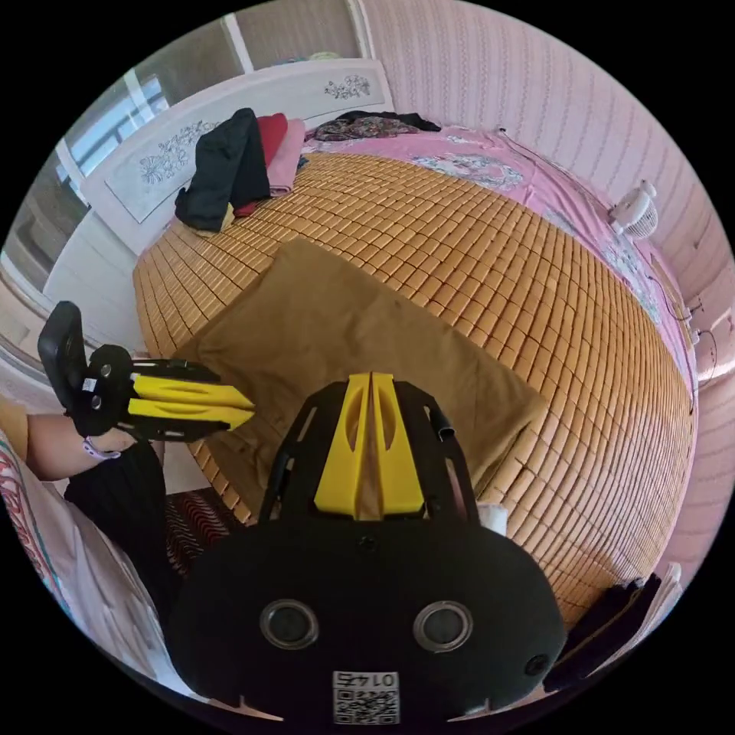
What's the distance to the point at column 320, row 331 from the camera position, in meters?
0.269
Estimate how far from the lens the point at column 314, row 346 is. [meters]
0.263
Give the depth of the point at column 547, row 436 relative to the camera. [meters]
0.204
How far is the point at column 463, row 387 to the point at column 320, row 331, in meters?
0.188
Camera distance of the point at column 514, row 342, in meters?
0.247
